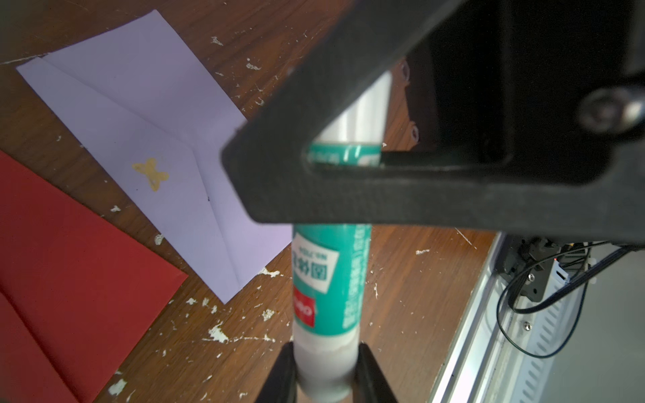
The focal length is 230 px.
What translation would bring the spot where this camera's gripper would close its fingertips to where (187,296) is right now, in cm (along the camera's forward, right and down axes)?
(8.0, -10.5, 0.5)

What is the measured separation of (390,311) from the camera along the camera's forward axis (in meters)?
0.226

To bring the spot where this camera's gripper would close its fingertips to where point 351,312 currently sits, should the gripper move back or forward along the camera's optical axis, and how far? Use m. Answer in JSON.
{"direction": "back", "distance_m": 0.030}

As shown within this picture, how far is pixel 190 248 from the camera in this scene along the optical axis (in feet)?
0.586

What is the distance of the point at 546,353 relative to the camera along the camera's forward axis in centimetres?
27.9

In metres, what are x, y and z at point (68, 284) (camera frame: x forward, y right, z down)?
(0.153, -0.174, 0.042)

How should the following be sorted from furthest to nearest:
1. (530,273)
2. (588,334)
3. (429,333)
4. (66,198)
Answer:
(588,334), (530,273), (429,333), (66,198)

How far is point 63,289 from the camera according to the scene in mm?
152

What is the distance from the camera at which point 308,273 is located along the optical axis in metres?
0.060

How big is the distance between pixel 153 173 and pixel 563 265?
473 millimetres

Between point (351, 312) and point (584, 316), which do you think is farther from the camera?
point (584, 316)

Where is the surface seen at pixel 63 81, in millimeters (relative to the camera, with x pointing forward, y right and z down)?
(169, -193, -96)

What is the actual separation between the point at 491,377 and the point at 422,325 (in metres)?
0.107

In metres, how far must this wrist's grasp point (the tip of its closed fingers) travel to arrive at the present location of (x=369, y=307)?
0.135

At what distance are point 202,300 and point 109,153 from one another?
0.411ft

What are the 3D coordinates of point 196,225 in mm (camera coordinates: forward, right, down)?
(182, -103, 5)

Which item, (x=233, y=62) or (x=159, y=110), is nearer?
(x=159, y=110)

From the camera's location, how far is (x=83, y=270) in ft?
0.514

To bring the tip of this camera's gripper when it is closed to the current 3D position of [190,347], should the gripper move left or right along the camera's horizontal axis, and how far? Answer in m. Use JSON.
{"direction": "left", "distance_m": 0.101}

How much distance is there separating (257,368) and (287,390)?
13.6cm

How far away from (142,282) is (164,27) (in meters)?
0.201

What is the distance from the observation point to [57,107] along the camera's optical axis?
0.165 m

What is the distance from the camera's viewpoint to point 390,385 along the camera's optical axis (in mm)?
214

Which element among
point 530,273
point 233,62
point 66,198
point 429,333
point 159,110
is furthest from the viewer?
point 530,273

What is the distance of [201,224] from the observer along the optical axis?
0.183 metres
